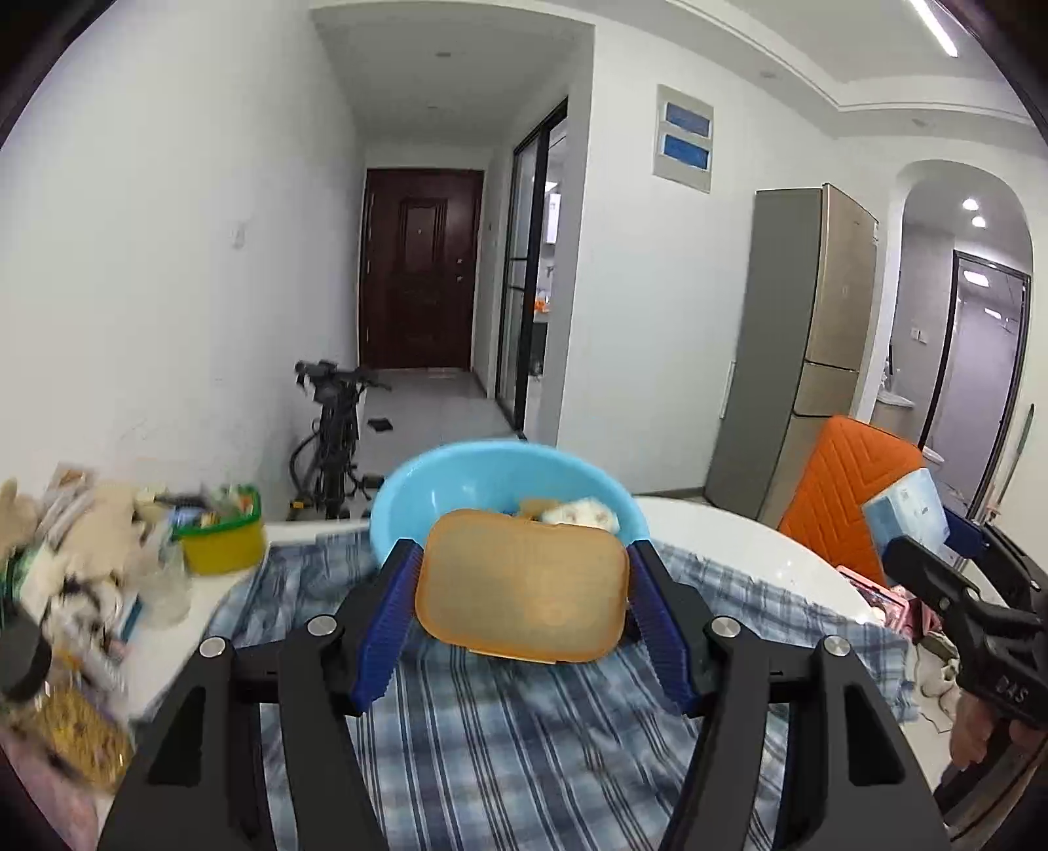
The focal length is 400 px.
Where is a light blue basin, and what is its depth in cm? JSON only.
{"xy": [459, 478], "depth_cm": 53.4}
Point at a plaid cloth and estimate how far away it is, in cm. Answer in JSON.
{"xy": [524, 734], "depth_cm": 30.6}
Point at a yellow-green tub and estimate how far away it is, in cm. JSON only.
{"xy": [220, 531], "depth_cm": 39.7}
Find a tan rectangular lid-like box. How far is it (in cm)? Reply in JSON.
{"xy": [521, 586], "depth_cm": 10.5}
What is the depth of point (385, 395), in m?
3.432
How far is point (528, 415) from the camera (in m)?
3.034
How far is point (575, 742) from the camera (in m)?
0.294
